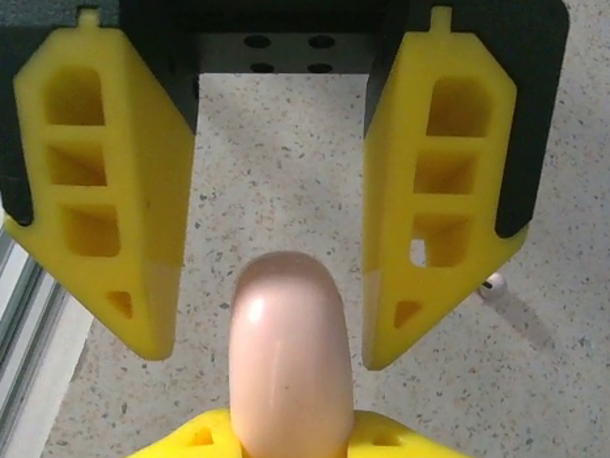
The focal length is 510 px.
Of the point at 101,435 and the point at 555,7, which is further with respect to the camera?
the point at 101,435

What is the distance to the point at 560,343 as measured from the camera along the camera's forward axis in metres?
0.314

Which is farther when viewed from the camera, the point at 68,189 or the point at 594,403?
the point at 594,403

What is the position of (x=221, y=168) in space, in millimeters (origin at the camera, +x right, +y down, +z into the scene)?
(-49, -35, 298)

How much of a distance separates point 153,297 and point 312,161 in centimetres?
22.3

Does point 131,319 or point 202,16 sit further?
point 202,16

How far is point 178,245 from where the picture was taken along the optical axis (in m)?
0.112

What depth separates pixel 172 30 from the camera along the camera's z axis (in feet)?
0.364

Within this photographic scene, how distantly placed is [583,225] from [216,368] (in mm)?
251

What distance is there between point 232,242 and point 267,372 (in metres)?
0.216

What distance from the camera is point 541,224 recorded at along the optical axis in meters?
0.333

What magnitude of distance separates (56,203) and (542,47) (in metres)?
0.086

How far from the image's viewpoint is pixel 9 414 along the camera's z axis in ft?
0.800

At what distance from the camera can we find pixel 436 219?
0.308 ft

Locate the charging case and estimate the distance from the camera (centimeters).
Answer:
[286,352], 7.6 centimeters

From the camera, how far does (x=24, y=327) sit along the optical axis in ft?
0.839

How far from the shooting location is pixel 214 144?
0.988 ft

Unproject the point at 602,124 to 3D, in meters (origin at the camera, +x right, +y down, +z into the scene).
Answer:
(0.207, -0.072, 0.364)
